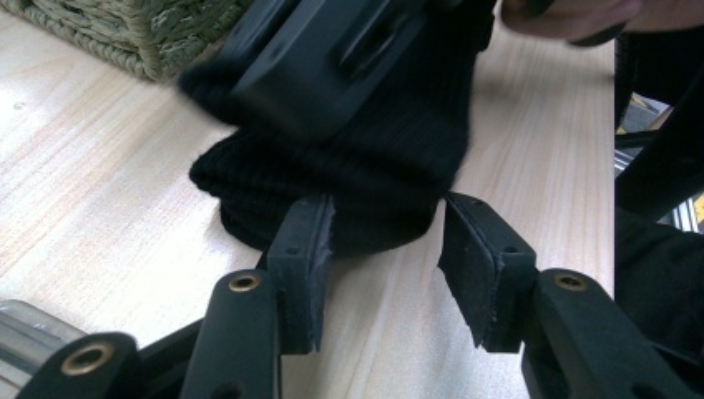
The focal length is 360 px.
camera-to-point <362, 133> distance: 8.5 cm
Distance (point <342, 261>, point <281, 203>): 3.7 cm
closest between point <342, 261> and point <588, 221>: point <342, 261>
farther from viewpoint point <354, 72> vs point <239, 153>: point <239, 153>
